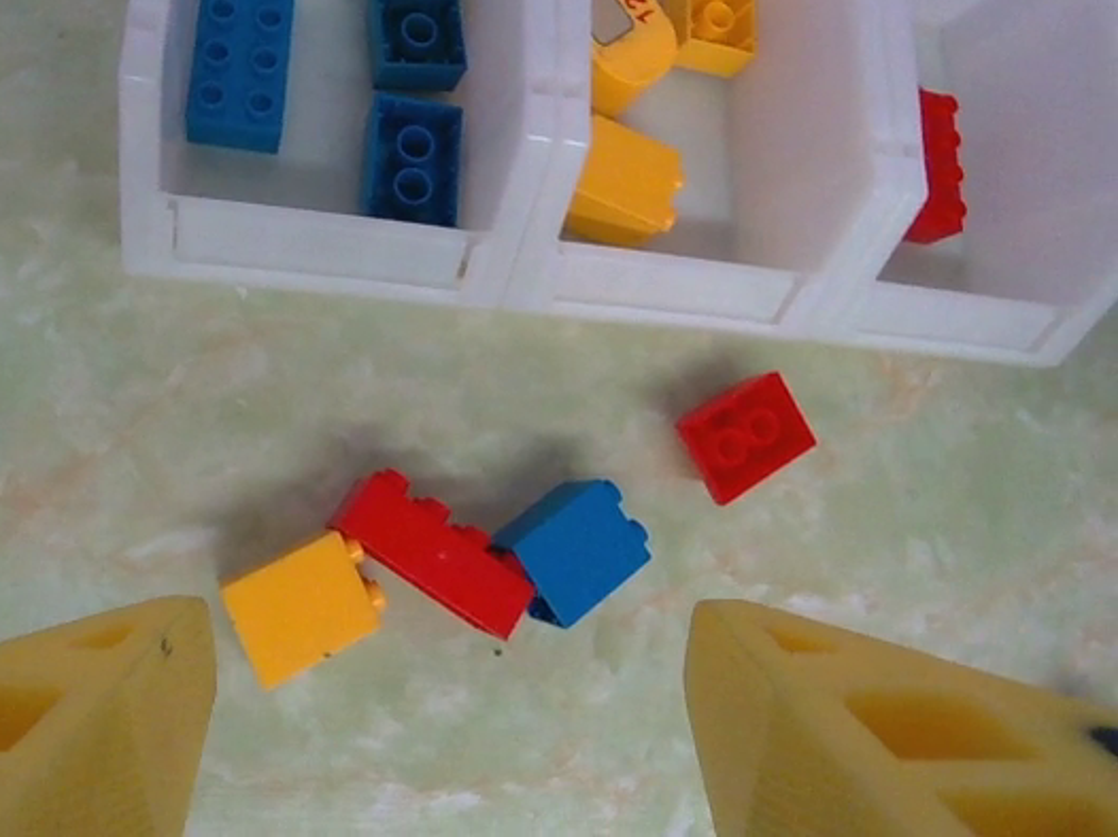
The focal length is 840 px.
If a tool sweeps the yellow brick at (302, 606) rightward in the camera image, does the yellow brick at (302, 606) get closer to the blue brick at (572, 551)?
Yes.

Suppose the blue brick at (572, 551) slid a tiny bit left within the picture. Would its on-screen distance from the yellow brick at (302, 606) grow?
No.

